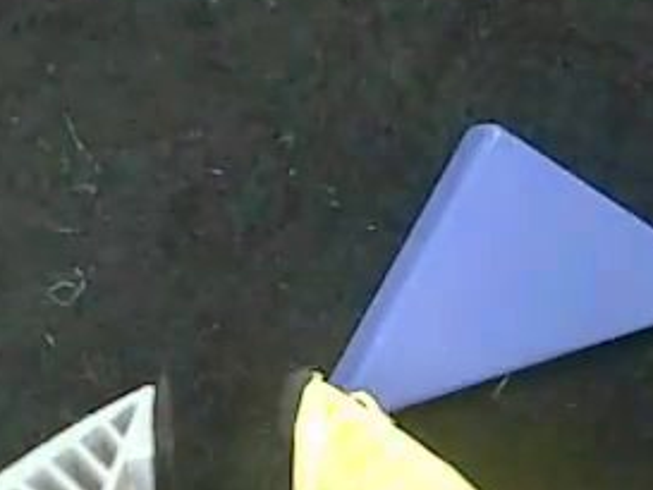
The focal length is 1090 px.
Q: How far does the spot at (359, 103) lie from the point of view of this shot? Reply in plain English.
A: The depth is 0.156 meters.
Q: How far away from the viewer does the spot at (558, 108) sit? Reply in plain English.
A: That's 0.165 meters.
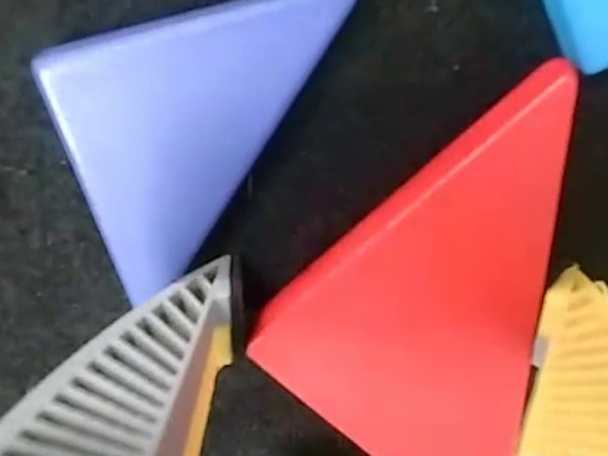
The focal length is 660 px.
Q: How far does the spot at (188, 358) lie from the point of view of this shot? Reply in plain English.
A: The depth is 0.097 meters.
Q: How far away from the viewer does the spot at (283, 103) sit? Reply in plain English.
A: That's 0.094 meters.
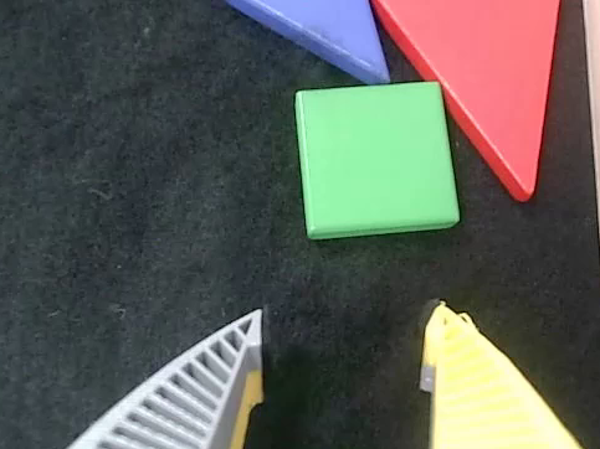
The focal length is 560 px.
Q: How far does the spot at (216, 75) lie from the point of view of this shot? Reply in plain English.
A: The depth is 0.147 meters.
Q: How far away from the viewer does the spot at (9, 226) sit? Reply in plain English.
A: That's 0.142 meters.
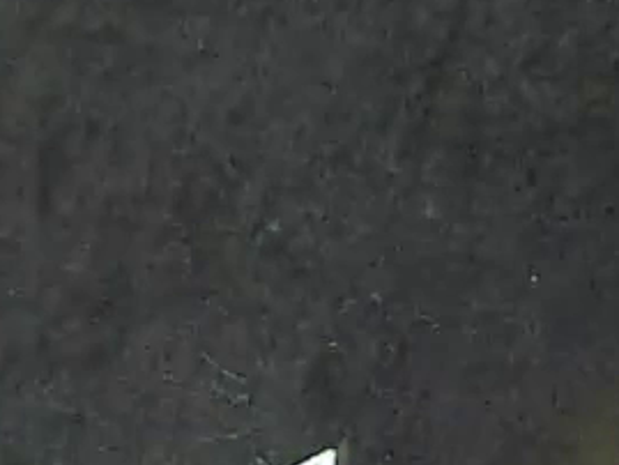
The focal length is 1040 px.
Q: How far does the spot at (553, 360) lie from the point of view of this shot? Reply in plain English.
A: The depth is 0.173 meters.
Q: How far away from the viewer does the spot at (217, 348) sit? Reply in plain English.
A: That's 0.179 meters.
